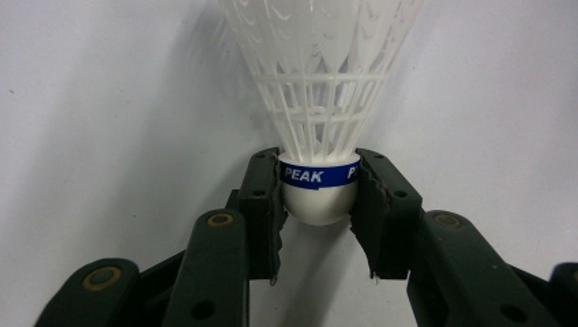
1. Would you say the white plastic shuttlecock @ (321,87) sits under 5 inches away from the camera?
Yes.
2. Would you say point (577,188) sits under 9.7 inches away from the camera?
Yes.
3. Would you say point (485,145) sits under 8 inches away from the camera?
Yes.
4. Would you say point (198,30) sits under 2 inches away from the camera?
No.
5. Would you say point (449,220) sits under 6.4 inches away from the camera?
Yes.
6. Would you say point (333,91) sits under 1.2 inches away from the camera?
No.
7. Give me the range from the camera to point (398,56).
Approximately 4.4 inches.
